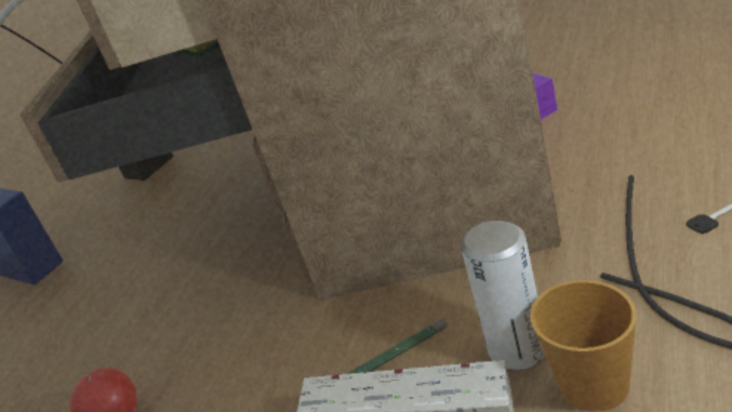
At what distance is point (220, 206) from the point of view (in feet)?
3.46

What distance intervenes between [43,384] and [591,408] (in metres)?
0.60

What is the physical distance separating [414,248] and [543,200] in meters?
0.14

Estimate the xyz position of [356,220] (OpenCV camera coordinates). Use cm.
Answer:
(-1.1, 1.4, 76.1)

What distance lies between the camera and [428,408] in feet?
2.01

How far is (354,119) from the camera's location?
69.7cm

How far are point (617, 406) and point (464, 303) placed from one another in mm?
186

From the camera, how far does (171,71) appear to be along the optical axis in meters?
0.94

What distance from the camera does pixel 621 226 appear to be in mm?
794

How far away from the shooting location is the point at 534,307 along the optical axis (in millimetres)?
613

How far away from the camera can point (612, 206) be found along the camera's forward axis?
0.82 meters

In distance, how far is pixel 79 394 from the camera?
0.70 metres

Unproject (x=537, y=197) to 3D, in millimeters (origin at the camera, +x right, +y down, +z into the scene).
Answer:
(173, -10, 756)

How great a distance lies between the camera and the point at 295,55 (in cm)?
65.7

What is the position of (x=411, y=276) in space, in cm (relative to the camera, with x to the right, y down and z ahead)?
(4.8, 7.6, 80.6)
